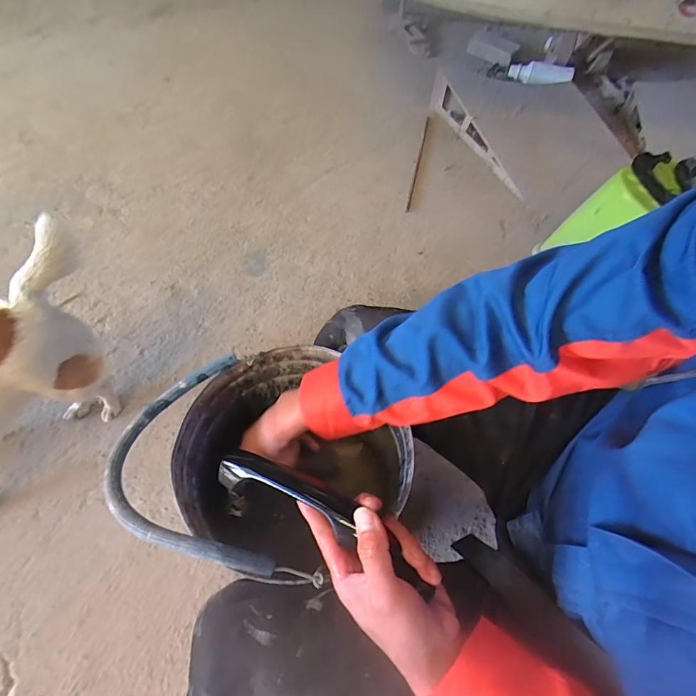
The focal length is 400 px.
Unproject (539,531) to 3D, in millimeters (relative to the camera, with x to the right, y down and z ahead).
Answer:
(206, 198, 430)

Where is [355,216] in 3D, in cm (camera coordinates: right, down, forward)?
(2.2, -38.1, 115.7)

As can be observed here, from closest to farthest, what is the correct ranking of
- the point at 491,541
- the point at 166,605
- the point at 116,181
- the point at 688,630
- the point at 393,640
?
the point at 688,630, the point at 393,640, the point at 166,605, the point at 491,541, the point at 116,181

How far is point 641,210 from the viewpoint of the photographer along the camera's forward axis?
2.862ft

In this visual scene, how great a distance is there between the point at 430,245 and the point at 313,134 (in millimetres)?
581

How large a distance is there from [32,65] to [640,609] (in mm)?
2138

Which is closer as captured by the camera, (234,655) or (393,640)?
(393,640)

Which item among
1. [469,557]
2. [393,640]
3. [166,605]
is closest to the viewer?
[393,640]

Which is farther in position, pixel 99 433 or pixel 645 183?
pixel 645 183

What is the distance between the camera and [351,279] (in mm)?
1030

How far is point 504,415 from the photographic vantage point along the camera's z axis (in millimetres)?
484

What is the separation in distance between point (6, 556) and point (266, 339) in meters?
0.596

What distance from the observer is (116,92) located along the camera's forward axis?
141.3cm

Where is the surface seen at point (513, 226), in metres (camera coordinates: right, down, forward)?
(0.493, -0.362, 1.190)

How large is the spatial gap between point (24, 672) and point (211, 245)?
0.901m

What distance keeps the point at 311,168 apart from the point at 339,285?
1.551 ft

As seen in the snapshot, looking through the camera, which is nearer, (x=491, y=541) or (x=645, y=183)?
(x=491, y=541)

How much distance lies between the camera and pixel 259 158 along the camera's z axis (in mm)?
1243

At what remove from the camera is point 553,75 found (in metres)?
1.425

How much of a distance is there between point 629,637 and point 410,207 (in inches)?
43.50

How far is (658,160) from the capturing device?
2.829 ft

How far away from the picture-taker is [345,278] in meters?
1.026

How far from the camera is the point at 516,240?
1173mm
